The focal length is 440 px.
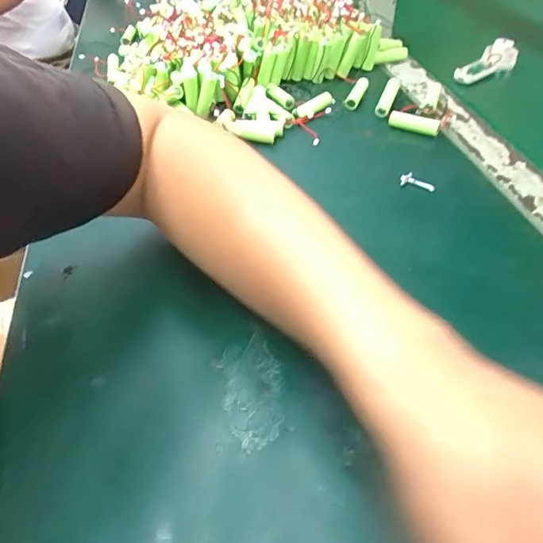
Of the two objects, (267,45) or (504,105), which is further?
(504,105)

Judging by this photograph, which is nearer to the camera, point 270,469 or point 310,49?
point 270,469

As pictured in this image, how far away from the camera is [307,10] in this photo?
0.57 meters

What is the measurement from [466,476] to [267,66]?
1.581 ft

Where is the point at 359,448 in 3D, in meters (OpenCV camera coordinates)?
(0.047, 0.095, 0.238)

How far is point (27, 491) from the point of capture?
0.774 ft

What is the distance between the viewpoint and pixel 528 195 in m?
0.38

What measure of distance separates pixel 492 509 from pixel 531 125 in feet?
3.54

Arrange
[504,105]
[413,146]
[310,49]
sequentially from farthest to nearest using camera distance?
[504,105] > [310,49] > [413,146]

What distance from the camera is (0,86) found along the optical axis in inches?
7.97

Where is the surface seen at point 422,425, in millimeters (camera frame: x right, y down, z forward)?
(55, 56, 161)

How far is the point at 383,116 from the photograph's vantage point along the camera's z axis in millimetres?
475

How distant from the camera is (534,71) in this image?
0.86 meters

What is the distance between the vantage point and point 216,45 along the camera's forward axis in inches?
19.18

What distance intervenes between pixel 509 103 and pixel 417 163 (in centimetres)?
69.5

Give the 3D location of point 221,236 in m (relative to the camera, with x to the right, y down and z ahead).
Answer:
(-0.030, -0.021, 0.262)

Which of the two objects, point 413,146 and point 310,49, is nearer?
point 413,146

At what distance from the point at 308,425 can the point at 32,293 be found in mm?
232

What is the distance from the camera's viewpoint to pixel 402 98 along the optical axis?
1.708 feet

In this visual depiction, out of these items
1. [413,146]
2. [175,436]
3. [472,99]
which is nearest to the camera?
[175,436]

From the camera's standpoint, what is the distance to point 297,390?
0.26 m

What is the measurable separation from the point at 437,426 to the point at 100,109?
233 millimetres

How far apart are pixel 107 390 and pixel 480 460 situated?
0.21 metres
